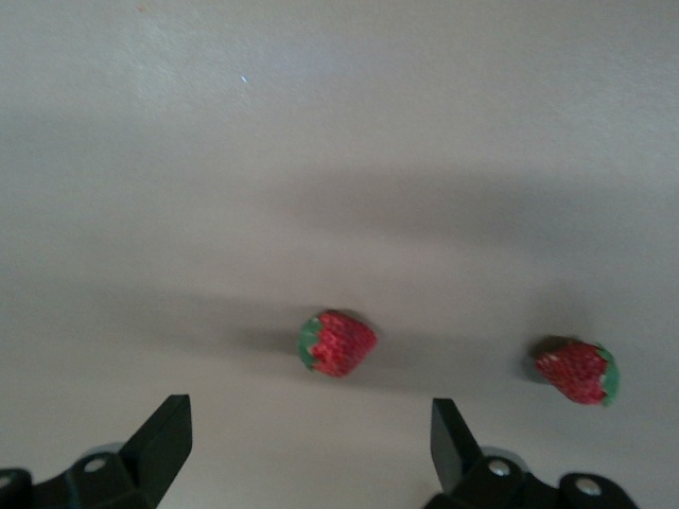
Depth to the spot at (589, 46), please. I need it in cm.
The depth is 17.6 cm.

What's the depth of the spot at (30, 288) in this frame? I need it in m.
About 0.221 m.

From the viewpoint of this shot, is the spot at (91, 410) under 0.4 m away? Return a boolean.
true

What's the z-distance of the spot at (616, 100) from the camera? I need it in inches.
About 7.2 in from the camera.

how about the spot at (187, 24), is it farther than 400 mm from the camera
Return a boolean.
false

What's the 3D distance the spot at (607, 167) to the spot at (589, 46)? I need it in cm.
5.4 cm or so.

